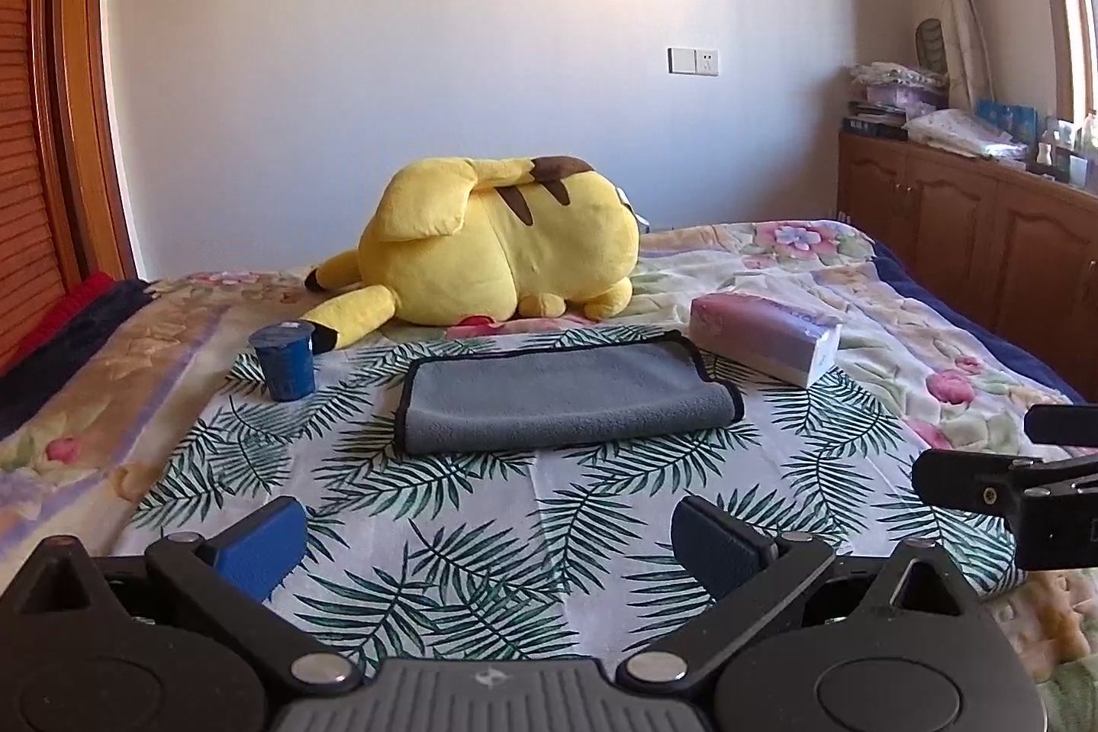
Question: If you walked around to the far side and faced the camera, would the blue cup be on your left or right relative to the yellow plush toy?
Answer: right

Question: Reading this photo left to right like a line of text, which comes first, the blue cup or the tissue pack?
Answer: the blue cup

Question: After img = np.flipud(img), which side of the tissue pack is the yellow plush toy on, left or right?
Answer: left

